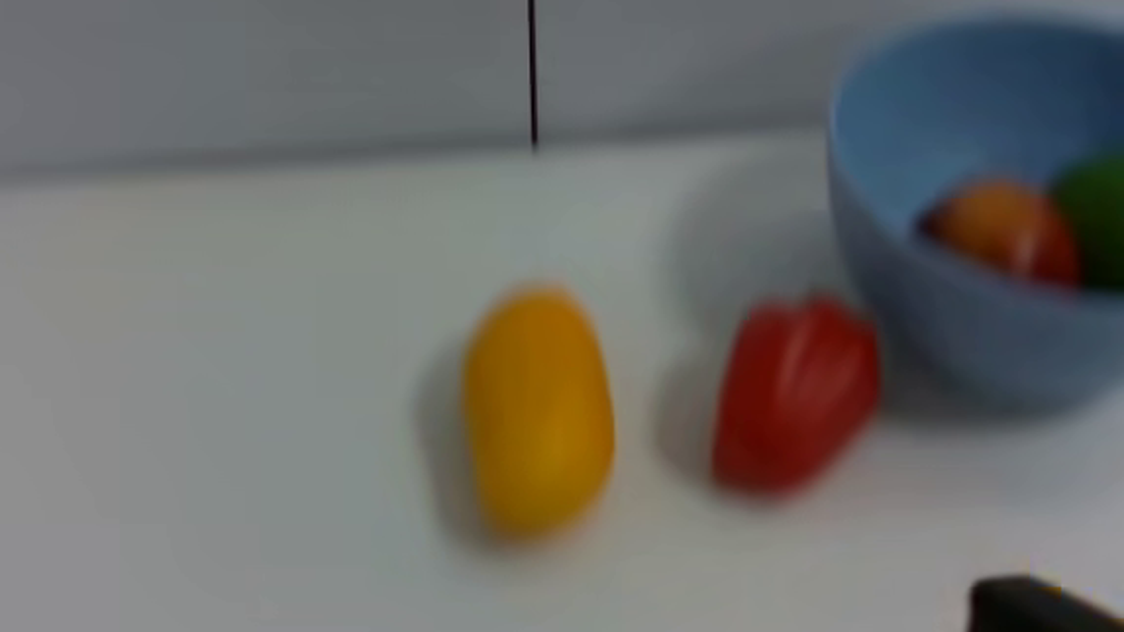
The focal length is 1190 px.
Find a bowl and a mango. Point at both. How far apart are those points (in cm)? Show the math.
Bowl: at (968, 318), depth ≈ 42.0 cm
Mango: at (538, 411), depth ≈ 42.4 cm
Difference across the image ≈ 15.4 cm
Depth difference = 42.4 - 42.0 = 0.4 cm
Distance = sqrt(difference across the image^2 + depth difference^2) = sqrt(15.4^2 + 0.4^2) = 15.4 cm
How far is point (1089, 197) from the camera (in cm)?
45.6
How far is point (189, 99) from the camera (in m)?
0.56
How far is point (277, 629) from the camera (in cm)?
42.3
